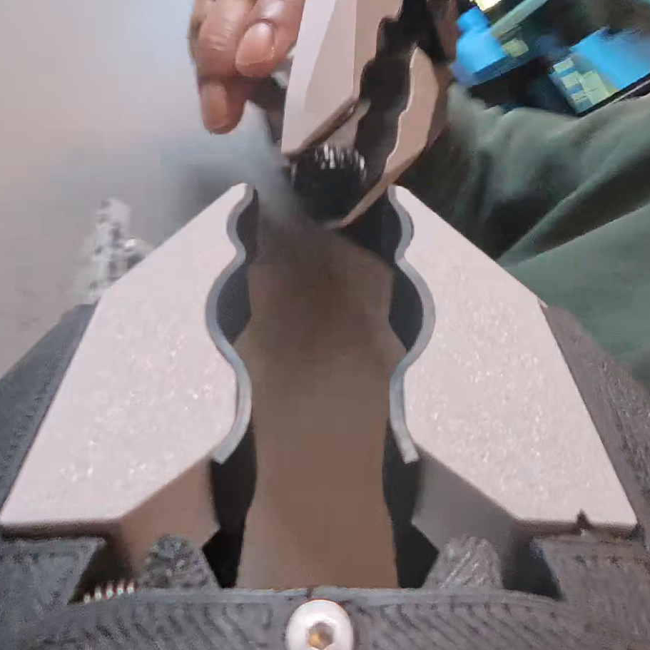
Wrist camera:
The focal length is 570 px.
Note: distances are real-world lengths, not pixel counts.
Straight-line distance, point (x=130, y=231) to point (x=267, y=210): 4.8 inches.
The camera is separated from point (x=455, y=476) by 2.8 inches.
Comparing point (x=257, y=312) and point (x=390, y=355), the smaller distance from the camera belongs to point (x=257, y=312).
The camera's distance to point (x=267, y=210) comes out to 13.1 inches.
